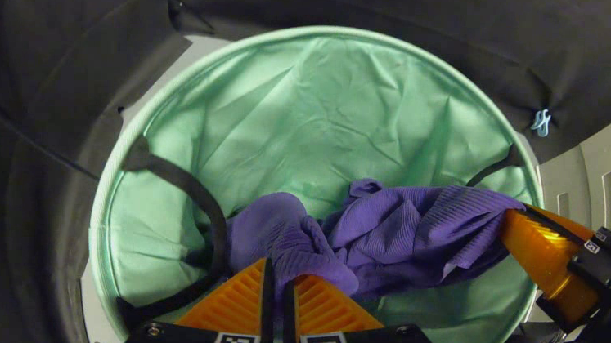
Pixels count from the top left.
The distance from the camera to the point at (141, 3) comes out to 48.9 centimetres.
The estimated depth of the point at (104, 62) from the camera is 48.0 centimetres.
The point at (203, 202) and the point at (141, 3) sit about 76.7 centimetres from each other.
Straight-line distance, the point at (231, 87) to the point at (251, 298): 17.3 centimetres.
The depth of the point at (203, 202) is 15.8 centimetres.
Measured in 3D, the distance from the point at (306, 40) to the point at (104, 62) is 63.0 centimetres.
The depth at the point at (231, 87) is 19.5 centimetres.
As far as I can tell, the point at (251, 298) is 10.3 centimetres from the camera.
